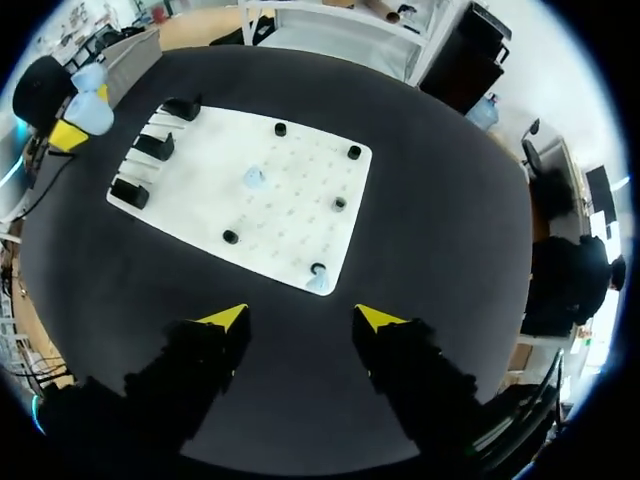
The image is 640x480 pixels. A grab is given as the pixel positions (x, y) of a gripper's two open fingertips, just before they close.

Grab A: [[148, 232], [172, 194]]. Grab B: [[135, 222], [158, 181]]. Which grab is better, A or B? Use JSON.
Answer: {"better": "B", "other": "misses"}

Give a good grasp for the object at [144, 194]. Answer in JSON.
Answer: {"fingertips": [[137, 221], [158, 184]]}

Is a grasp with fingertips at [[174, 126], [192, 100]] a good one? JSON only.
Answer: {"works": true}

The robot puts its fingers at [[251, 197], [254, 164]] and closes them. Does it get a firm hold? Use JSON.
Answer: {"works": true}

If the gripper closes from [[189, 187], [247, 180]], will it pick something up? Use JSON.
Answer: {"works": false, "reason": "finger_hits_object"}

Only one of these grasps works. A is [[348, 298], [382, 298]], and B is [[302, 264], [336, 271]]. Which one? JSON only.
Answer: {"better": "B", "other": "misses"}

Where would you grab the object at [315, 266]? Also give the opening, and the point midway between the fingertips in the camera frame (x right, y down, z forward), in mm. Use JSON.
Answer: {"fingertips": [[283, 290], [346, 257]], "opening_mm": 62, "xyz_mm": [7, 35, 180]}

